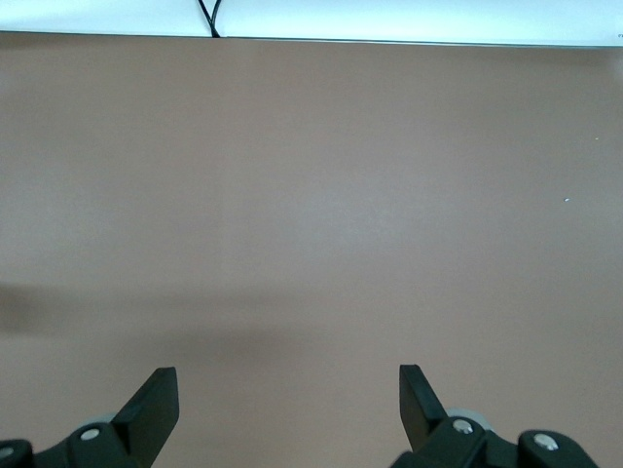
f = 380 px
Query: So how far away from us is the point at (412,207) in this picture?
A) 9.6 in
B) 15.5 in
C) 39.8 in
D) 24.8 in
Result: D) 24.8 in
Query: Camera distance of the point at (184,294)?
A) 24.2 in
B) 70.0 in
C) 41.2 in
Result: A) 24.2 in
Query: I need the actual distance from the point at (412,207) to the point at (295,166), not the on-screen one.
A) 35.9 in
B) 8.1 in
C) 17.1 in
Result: B) 8.1 in
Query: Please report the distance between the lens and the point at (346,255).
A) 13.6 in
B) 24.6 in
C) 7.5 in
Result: B) 24.6 in
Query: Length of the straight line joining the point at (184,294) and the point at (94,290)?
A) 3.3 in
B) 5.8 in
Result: B) 5.8 in
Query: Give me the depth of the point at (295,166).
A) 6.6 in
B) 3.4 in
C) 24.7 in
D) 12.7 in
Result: C) 24.7 in
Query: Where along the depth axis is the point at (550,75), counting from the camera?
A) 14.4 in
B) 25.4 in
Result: B) 25.4 in
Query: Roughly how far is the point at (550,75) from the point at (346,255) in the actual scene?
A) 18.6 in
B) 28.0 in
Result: A) 18.6 in
